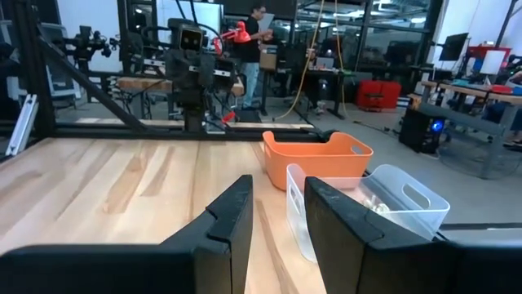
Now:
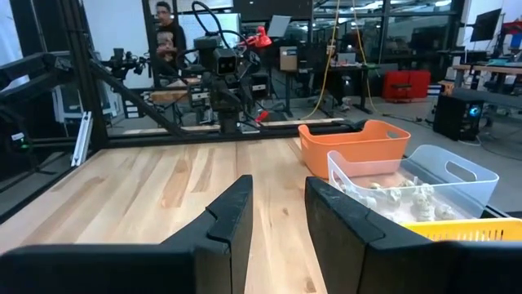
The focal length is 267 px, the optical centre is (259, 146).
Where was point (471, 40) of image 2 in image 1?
[440, 59]
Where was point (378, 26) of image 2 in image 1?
[358, 35]
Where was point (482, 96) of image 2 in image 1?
[444, 113]
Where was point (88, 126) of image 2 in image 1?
[31, 111]
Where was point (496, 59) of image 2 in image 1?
[459, 79]
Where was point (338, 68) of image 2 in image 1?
[316, 71]
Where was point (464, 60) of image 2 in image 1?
[432, 77]
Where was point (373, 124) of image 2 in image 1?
[338, 137]
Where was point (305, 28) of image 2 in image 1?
[288, 28]
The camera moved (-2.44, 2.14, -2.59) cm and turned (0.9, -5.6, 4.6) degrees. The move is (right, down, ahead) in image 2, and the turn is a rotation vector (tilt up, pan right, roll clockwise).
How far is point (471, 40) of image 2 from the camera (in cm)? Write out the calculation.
Match in image 1: (440, 59)
Lens distortion: small
Without the rotation = (440, 59) rotated by (-0.9, 5.6, -4.6) degrees = (471, 41)
Shift in y = 41 - 40 = 1 px, too small to triangulate
Depth by eye ~ 346.8 cm
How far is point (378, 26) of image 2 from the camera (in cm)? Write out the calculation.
Match in image 1: (358, 35)
Lens distortion: small
Without the rotation = (358, 35) rotated by (-0.9, 5.6, -4.6) degrees = (379, 27)
Shift in x = 379 - 378 = 1 px, too small to triangulate
Depth by eye ~ 452.9 cm
